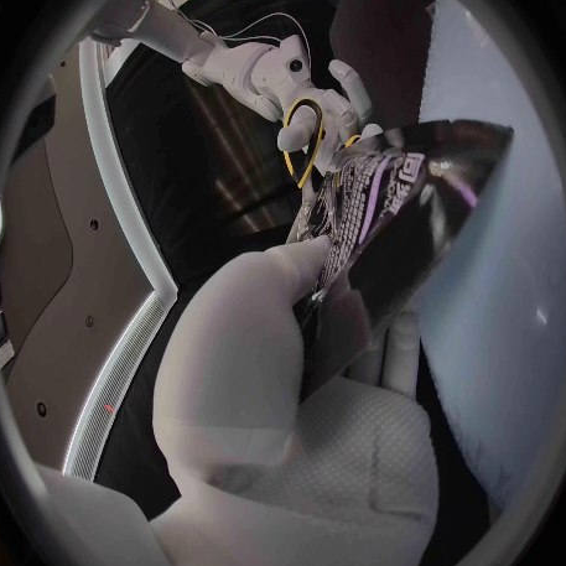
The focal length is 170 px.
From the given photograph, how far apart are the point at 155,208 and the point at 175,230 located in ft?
0.693

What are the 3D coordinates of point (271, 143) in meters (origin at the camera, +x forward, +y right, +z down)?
(0.855, -0.065, -0.651)

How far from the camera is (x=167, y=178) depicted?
918 millimetres

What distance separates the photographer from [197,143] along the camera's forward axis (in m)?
0.843

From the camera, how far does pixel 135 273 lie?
3.256 ft

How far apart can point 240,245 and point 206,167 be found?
49.8cm

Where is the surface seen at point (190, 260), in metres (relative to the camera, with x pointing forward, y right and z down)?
(1.254, -0.758, -0.148)

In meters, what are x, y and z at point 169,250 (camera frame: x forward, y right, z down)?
(1.199, -0.939, -0.216)

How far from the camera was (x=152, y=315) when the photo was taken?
1.091 meters

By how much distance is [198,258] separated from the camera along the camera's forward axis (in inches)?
49.07

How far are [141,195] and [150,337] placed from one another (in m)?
0.860

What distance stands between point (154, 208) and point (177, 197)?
0.230m

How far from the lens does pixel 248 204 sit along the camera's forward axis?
3.435 feet

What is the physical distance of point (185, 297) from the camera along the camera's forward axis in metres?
1.344

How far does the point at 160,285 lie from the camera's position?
1193mm

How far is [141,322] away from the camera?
985mm

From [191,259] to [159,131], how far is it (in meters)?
0.803

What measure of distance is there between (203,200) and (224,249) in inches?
13.01
